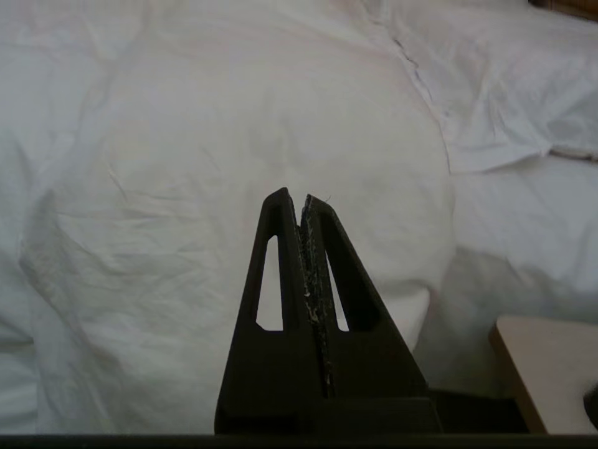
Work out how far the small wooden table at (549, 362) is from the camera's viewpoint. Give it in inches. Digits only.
15.2

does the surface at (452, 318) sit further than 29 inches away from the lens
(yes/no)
no

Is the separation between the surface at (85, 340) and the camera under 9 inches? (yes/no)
no

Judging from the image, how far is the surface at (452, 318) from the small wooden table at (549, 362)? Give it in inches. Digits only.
3.9

